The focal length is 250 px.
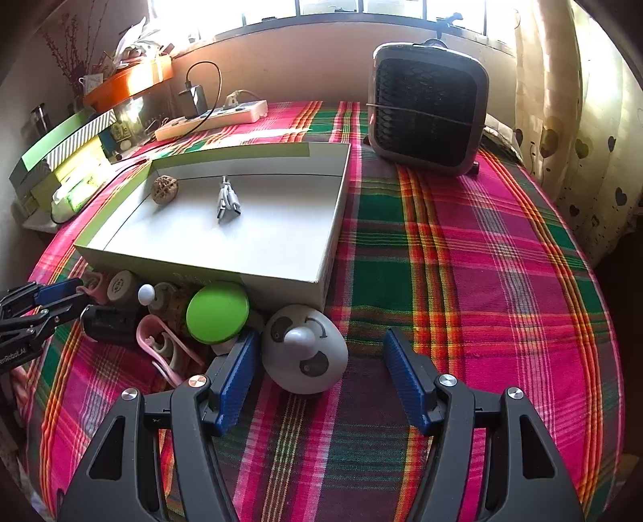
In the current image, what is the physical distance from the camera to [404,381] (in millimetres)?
84

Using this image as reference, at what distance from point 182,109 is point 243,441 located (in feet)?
1.808

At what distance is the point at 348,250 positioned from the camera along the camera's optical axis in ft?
0.541

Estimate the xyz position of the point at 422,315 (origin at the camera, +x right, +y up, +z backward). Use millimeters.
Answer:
(59, -26, -132)

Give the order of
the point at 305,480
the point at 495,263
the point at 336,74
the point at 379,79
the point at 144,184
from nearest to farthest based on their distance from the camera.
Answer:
the point at 305,480, the point at 495,263, the point at 379,79, the point at 144,184, the point at 336,74

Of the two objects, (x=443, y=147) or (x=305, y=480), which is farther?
(x=443, y=147)

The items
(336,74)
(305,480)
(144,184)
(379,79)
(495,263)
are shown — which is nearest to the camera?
(305,480)

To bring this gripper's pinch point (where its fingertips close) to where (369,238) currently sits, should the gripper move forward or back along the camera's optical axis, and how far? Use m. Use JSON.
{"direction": "forward", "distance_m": 0.042}

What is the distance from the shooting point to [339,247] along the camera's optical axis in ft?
0.548

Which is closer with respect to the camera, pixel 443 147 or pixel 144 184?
pixel 443 147

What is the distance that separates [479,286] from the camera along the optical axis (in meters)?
0.140

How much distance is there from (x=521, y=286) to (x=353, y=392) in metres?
0.141

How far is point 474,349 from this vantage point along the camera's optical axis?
0.376ft

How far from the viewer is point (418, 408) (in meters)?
0.068

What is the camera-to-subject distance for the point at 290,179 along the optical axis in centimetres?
22.0

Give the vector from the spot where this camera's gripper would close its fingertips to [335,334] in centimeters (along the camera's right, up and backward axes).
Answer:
(0.6, 0.8, 2.3)

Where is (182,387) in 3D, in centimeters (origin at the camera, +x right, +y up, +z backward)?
(-4.6, -4.0, -6.7)

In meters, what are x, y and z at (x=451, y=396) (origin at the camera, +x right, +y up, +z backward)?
(0.043, -0.041, -0.064)

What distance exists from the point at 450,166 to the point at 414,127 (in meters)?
0.051

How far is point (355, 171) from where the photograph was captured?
230 mm

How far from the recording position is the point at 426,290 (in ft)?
0.464

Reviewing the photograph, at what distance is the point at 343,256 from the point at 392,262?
32 millimetres

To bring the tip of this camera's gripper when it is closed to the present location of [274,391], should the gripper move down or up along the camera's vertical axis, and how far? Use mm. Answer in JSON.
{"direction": "down", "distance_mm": 24}

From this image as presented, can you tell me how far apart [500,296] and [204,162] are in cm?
29.5

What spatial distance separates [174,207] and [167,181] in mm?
29

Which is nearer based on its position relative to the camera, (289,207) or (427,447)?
(427,447)

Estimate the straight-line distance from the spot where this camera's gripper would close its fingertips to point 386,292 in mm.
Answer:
47
